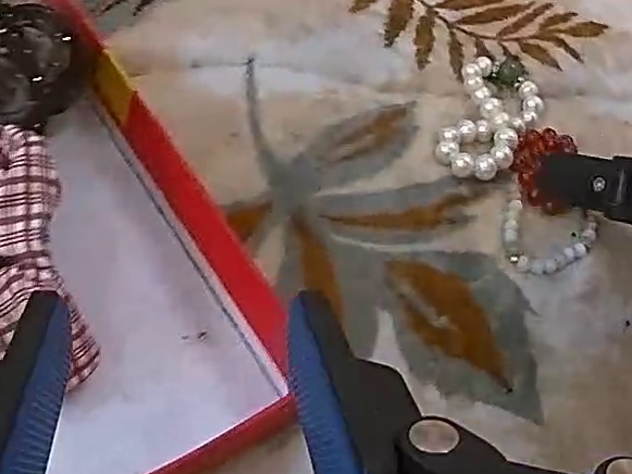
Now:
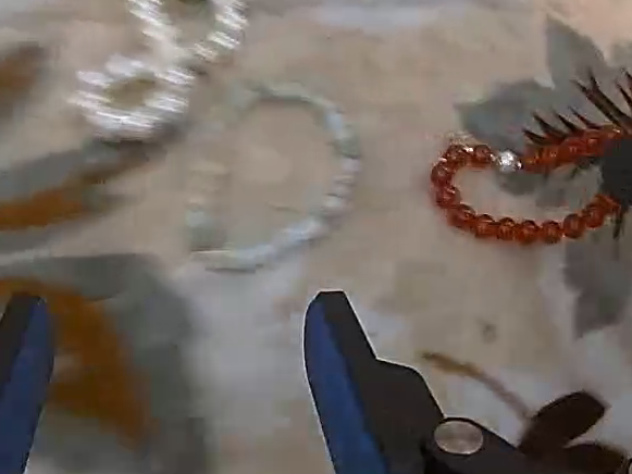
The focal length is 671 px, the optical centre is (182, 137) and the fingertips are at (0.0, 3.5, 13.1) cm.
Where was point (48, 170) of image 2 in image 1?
[421, 193]
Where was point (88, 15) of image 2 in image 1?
[432, 88]
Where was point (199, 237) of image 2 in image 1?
[513, 247]
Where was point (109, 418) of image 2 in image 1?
[478, 357]
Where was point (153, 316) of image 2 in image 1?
[500, 295]
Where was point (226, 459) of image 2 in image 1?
[550, 392]
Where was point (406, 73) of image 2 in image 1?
out of view
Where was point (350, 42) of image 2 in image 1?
[610, 123]
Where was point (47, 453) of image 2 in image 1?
[440, 378]
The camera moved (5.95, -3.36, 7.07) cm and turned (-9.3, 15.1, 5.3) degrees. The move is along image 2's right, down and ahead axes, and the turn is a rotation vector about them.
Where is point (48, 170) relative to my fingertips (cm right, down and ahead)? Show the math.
Match in image 1: (421, 193)
Lens distortion: too large to triangulate
Depth: about 17.7 cm
Right of the camera = (x - centre x) * depth / focal length = (48 - 182) * 17.7 / 671 = -3.5 cm
Down from the camera = (y - centre y) * depth / focal length = (170 - 137) * 17.7 / 671 = 0.9 cm
Offset = (right, down, depth) - fingertips = (-3.5, 0.9, 17.7) - (0.0, 3.5, 13.1) = (-3.5, -2.6, 4.6) cm
Between the fingers? no
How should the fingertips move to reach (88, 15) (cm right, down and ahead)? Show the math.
Match in image 1: (432, 88)
Lens distortion: too large to triangulate
Depth: about 21.1 cm
Right of the camera = (x - centre x) * depth / focal length = (88 - 182) * 21.1 / 671 = -3.0 cm
Down from the camera = (y - centre y) * depth / focal length = (15 - 137) * 21.1 / 671 = -3.8 cm
Offset = (right, down, depth) - fingertips = (-3.0, -3.8, 21.1) - (0.0, 3.5, 13.1) = (-3.0, -7.3, 8.0) cm
Between the fingers? no
